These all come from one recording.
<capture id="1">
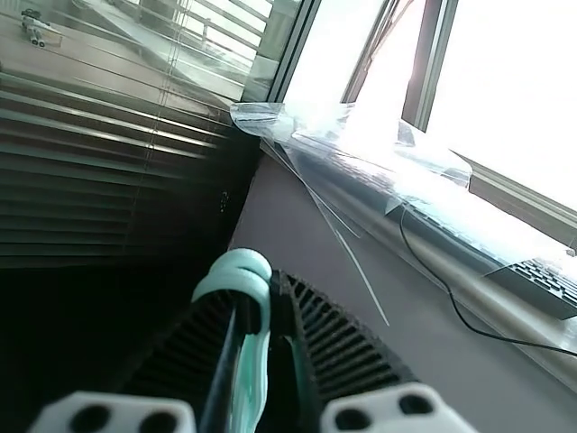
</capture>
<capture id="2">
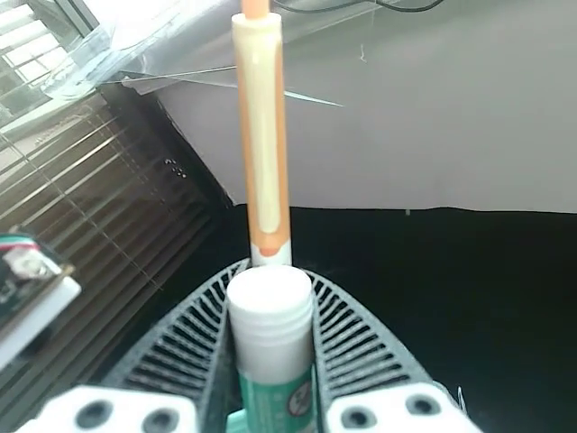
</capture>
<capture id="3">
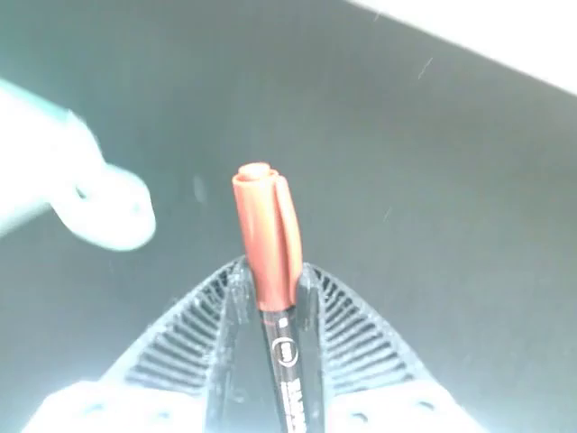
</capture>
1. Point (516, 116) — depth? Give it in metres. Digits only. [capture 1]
0.756
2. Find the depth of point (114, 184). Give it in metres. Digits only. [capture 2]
0.603
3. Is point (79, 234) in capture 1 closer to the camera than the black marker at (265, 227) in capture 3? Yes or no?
no
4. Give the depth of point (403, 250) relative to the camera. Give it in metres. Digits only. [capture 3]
0.272
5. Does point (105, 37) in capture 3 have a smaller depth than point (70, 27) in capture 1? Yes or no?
yes
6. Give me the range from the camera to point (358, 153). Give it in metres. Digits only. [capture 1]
0.575
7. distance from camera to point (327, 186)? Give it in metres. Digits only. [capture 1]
0.535
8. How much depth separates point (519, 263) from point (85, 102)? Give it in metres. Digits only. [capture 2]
0.184
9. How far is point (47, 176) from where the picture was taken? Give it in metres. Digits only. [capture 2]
0.540
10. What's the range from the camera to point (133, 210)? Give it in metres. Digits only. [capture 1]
0.670
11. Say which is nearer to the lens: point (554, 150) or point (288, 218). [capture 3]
point (288, 218)
